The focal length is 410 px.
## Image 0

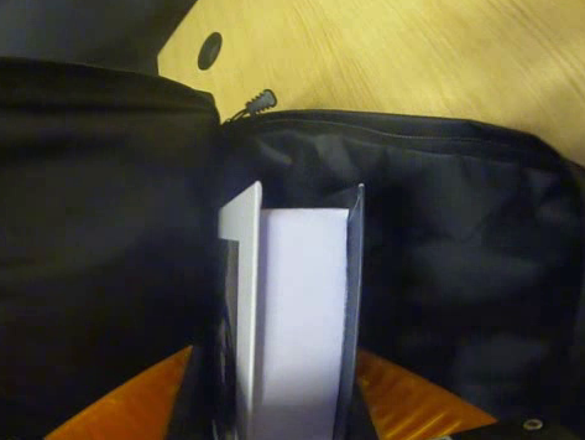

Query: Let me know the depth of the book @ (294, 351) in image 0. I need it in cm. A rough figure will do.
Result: Approximately 10 cm
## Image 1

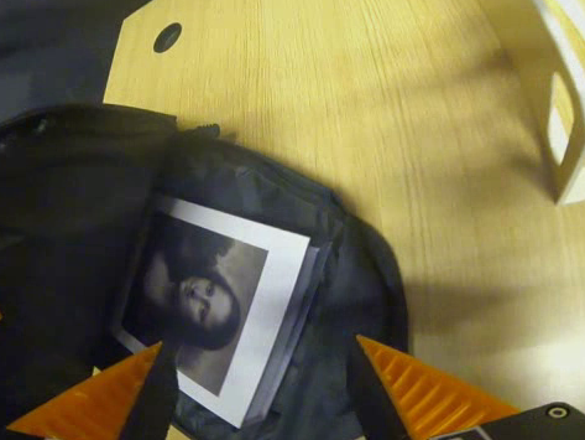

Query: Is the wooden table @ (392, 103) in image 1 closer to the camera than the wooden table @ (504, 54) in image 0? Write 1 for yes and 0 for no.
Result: 0
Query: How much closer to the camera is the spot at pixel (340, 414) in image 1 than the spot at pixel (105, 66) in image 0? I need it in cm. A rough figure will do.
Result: 33 cm
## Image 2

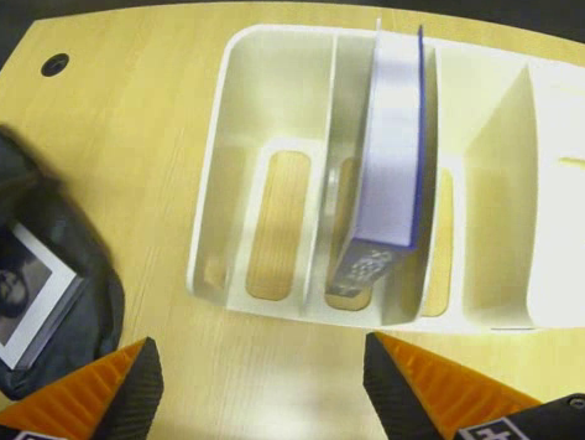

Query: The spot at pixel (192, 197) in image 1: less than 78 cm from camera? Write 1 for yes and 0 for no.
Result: 1
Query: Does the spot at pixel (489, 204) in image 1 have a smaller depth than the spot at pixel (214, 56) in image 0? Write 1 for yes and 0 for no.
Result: 1
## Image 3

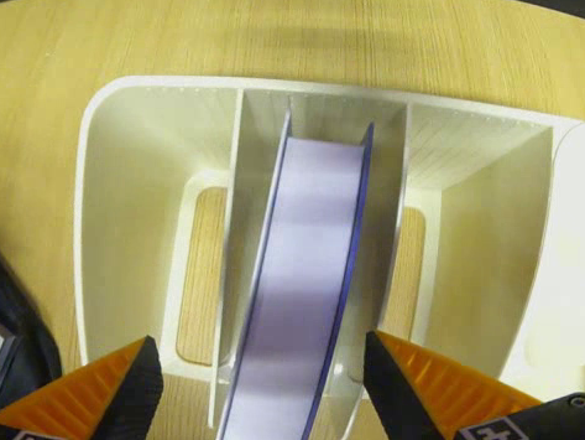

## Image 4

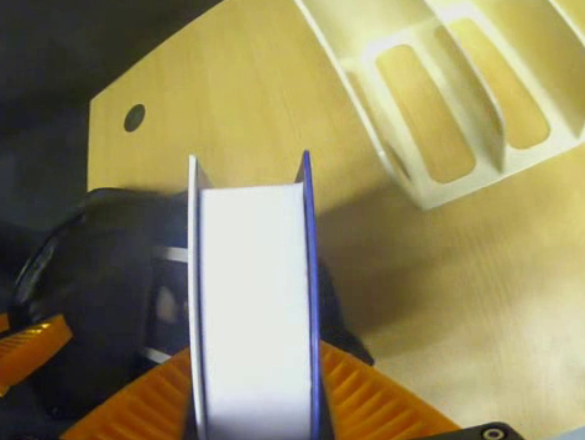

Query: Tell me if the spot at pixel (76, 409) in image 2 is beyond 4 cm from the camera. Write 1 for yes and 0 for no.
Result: 1
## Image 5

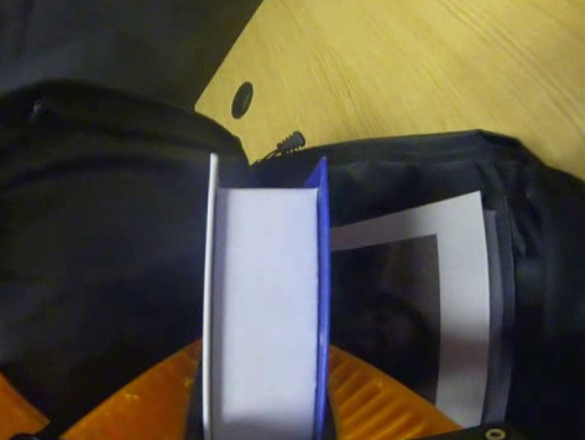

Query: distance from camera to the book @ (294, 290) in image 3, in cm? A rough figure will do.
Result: Approximately 12 cm
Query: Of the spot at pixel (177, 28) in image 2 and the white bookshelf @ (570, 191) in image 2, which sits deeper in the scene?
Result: The spot at pixel (177, 28) in image 2
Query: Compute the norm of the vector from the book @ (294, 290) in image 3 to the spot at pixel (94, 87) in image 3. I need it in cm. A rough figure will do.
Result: Approximately 39 cm
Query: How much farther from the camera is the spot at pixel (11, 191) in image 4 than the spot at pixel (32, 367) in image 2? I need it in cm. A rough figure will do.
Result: 48 cm
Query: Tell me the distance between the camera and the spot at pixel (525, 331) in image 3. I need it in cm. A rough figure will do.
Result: Approximately 18 cm
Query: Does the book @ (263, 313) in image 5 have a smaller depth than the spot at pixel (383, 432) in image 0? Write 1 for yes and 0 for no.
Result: 0
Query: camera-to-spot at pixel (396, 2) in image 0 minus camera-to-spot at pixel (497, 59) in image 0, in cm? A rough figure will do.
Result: Approximately 5 cm
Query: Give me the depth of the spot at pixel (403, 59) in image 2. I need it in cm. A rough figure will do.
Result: Approximately 21 cm
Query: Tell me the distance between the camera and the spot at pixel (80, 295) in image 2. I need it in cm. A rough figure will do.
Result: Approximately 38 cm
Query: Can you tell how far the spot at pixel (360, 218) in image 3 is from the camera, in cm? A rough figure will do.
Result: Approximately 12 cm
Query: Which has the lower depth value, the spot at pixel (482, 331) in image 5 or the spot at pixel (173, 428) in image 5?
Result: The spot at pixel (173, 428) in image 5
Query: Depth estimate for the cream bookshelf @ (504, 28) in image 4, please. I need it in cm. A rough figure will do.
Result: Approximately 34 cm
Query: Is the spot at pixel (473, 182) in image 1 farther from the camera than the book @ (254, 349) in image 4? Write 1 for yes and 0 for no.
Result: 1
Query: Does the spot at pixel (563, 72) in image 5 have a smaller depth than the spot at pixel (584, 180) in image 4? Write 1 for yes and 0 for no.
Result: 1
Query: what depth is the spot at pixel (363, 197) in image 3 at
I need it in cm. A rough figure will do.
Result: Approximately 12 cm
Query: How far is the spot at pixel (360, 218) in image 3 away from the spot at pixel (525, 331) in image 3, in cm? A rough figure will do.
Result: Approximately 14 cm
